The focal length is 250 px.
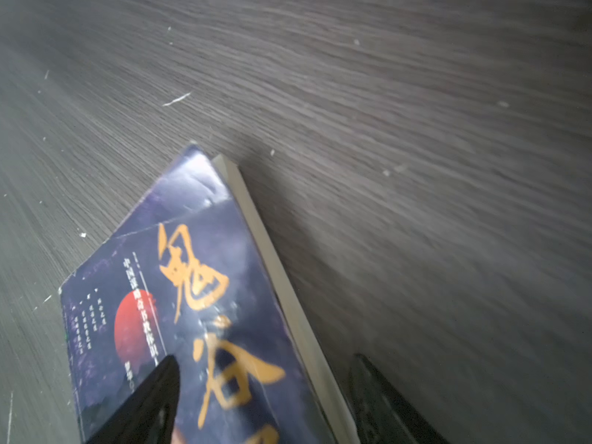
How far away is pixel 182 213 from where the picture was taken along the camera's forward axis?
114mm

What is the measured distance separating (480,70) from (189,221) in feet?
0.44

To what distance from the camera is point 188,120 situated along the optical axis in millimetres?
152

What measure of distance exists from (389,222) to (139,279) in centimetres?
12.4

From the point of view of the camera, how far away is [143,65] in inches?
6.80

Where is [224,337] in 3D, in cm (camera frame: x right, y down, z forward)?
(-3.0, 4.5, 10.0)

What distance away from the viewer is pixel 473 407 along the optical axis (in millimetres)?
93

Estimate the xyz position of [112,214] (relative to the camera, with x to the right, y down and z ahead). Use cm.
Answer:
(-12.9, -0.5, 16.1)

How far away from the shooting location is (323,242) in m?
0.12

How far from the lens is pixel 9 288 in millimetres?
188

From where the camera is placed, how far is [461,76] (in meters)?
0.11

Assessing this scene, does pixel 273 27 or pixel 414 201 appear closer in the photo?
pixel 414 201

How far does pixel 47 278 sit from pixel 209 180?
0.585ft

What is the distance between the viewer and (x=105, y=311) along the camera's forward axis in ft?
0.42

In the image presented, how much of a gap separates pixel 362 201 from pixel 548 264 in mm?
62

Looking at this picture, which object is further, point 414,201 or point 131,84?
point 131,84

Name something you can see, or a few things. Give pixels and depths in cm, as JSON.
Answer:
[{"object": "dark purple-blue book", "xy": [194, 308], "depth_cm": 10.7}]

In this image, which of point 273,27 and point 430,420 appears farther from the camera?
point 273,27
